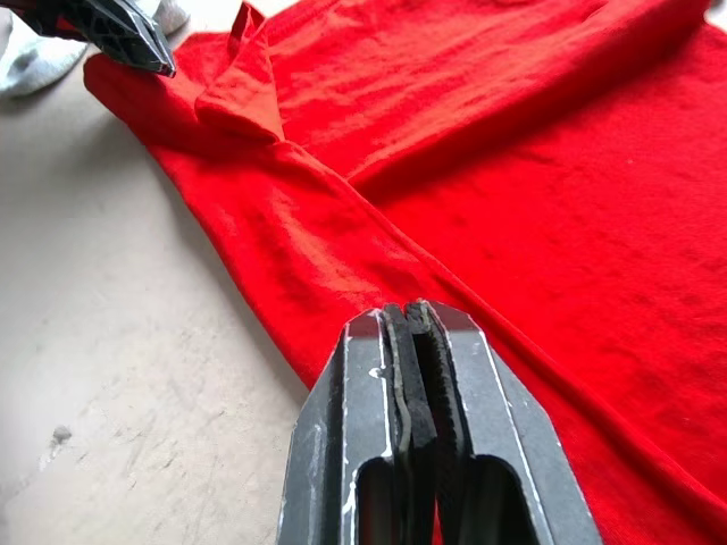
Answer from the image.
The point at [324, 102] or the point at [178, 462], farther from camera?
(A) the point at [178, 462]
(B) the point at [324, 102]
(B) the point at [324, 102]
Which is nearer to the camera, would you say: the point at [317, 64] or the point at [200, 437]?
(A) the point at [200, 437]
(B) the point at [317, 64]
(A) the point at [200, 437]
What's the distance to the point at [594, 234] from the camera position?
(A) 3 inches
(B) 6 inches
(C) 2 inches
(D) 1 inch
(B) 6 inches
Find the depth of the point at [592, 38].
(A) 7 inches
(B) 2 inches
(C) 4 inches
(A) 7 inches
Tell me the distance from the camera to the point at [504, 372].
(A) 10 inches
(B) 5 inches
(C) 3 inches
(C) 3 inches
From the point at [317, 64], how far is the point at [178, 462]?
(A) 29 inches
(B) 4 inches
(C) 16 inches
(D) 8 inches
(D) 8 inches
